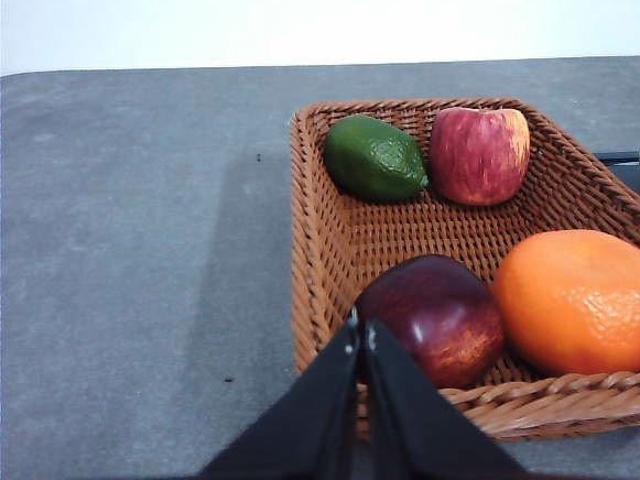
Which side of the red apple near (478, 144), left or right from the camera's view, can a gripper come in from sideways with no risk of bumping the green avocado-like fruit near (372, 160)? -> Right
Suppose the left side of the image were blacked out. Would the red apple be hidden? -> No
